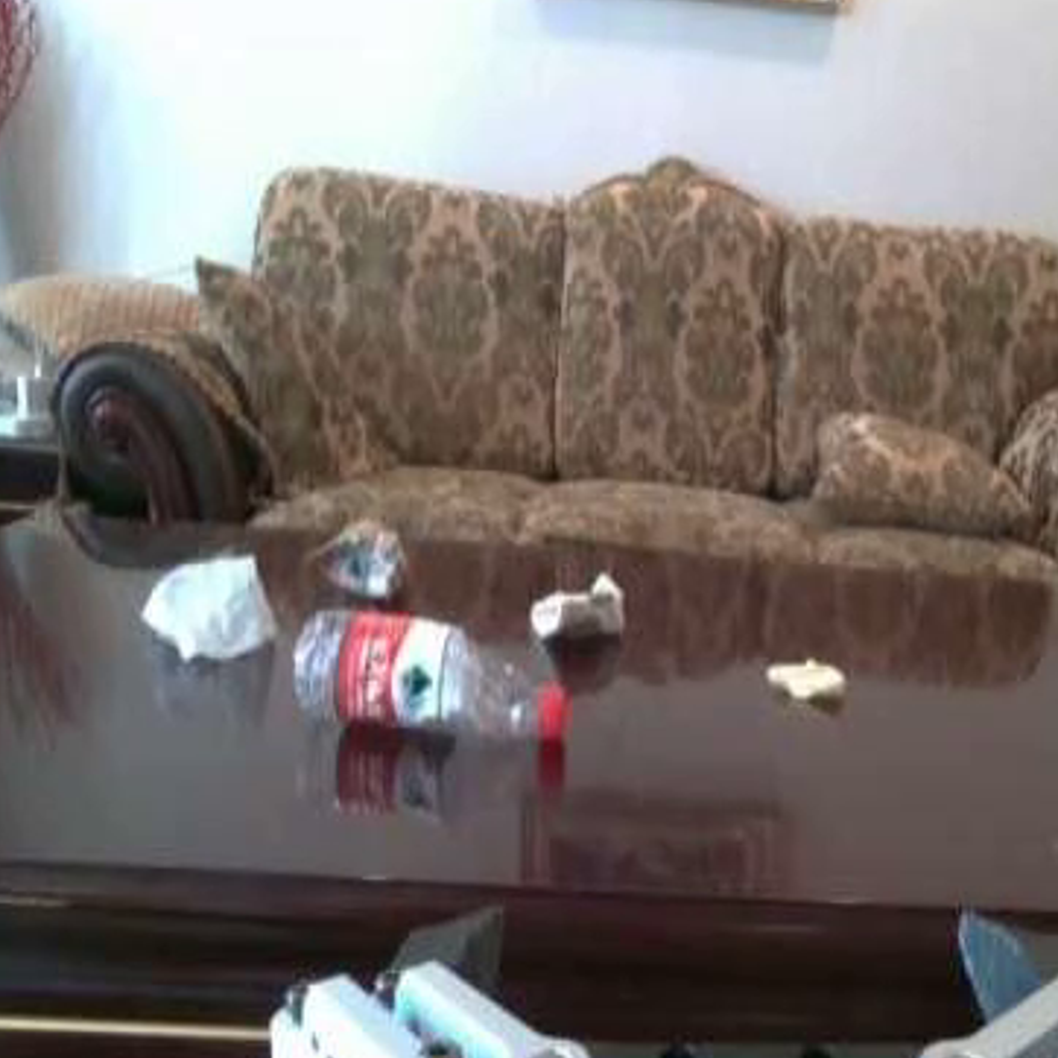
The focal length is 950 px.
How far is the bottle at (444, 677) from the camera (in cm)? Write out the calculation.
Actual size ≈ 21.4 cm
Endpoints: (297, 658), (566, 693)
Apparent size = √((566 - 297)² + (693 - 658)²) = 271 px
Distance from the camera = focal length · actual size / apparent size = 950 · 21.4 / 271 = 75.0 cm
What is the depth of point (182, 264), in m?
2.519
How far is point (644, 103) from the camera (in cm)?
249.9
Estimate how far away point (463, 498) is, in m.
1.903
